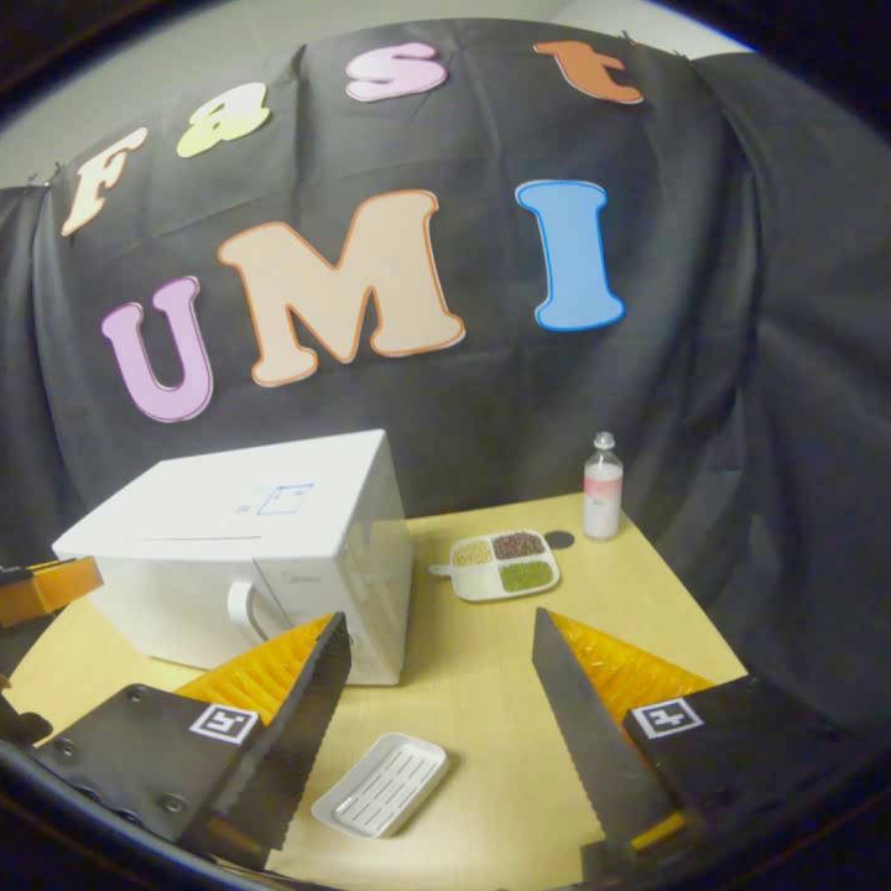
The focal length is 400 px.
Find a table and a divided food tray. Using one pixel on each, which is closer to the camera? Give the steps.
Table: at (637, 620), depth ≈ 41.2 cm
Divided food tray: at (504, 562), depth ≈ 56.9 cm
Comparison: 41.2 < 56.9
Answer: table
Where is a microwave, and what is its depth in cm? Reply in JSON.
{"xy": [267, 545], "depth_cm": 30.2}
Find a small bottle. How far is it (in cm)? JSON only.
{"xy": [602, 486], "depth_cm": 54.1}
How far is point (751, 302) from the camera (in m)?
0.53
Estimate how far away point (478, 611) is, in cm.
49.5
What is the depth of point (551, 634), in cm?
12.2
